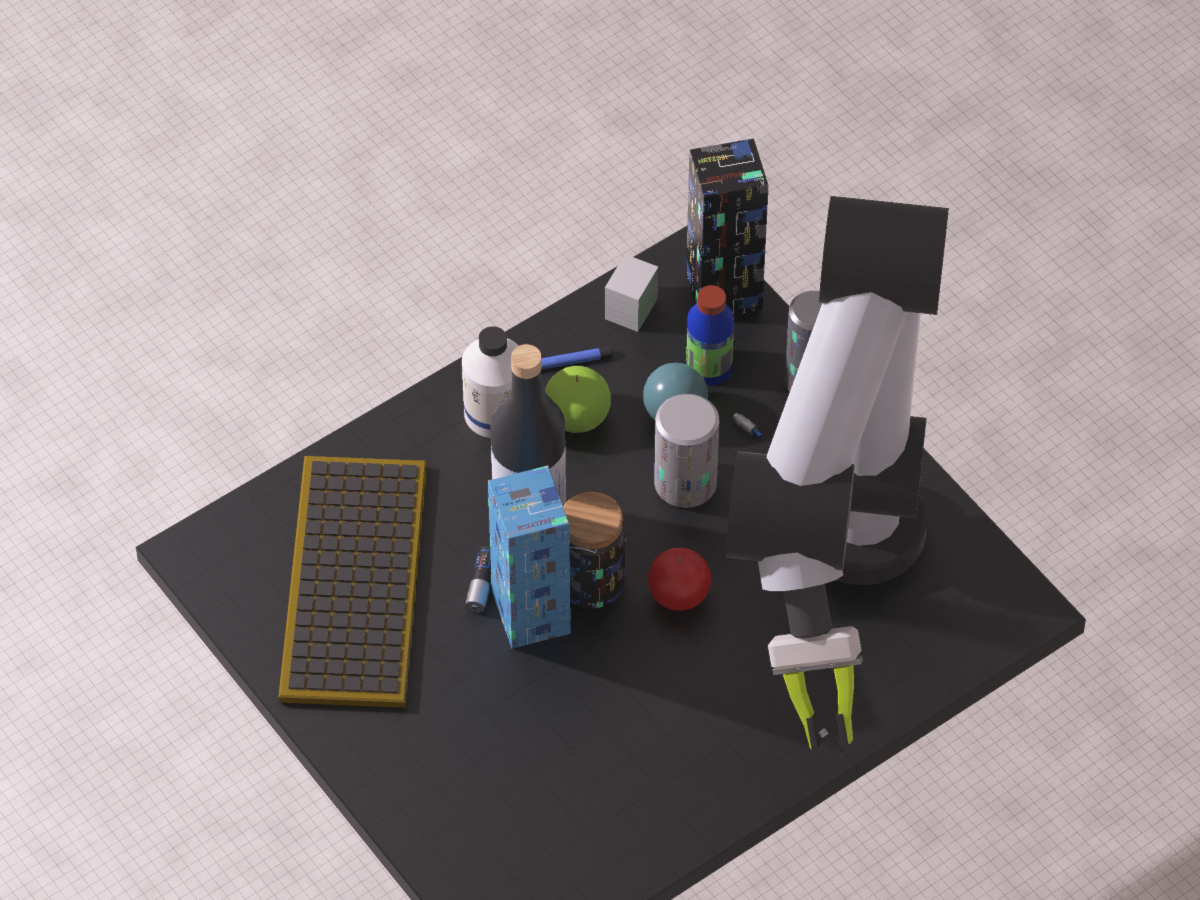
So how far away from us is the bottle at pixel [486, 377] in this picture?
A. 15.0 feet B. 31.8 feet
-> A.
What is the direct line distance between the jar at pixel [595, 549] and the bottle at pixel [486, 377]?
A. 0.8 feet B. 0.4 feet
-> A.
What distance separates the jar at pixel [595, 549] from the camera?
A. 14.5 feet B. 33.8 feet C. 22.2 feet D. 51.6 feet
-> A.
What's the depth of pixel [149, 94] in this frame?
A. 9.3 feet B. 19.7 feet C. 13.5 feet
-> B.
